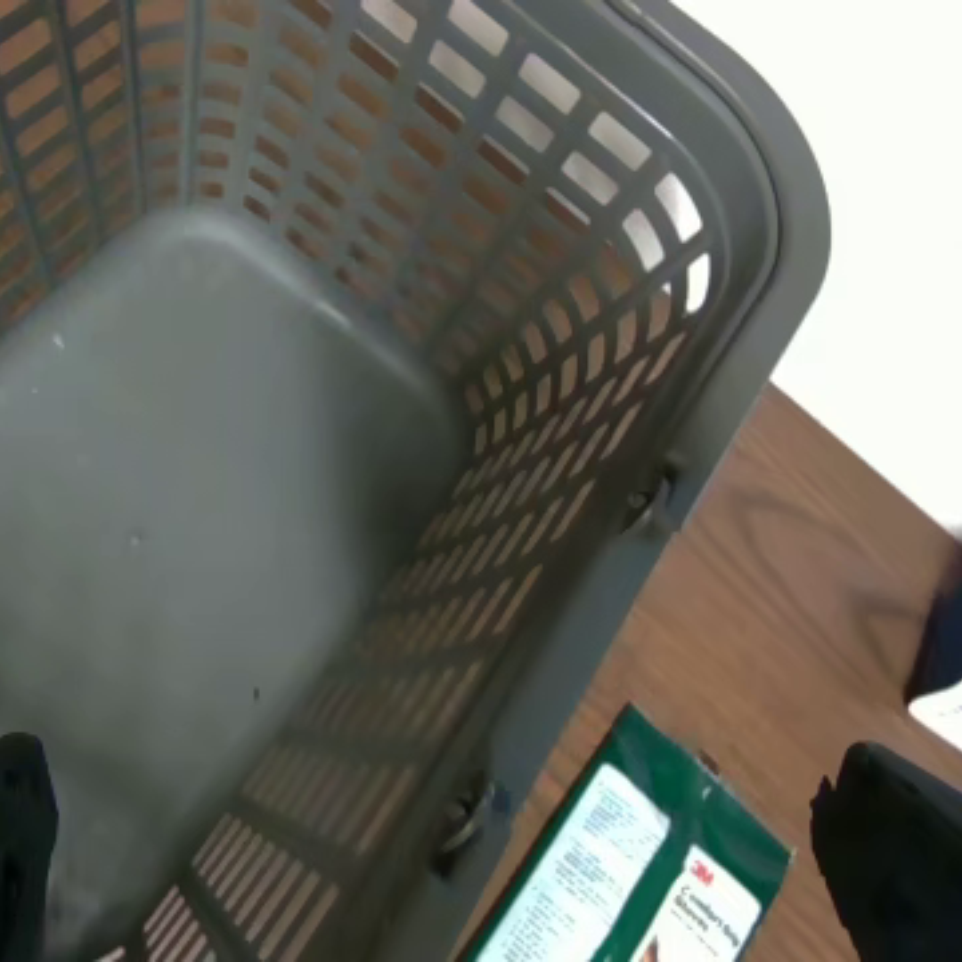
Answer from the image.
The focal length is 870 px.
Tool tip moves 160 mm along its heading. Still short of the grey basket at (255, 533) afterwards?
yes

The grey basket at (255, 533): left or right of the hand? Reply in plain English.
To center on the grey basket at (255, 533), the arm must translate left.

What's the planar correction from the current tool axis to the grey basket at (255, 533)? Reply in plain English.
The in-plane displacement from the gripper axis to the grey basket at (255, 533) amounts to 106 mm left and 164 mm down.

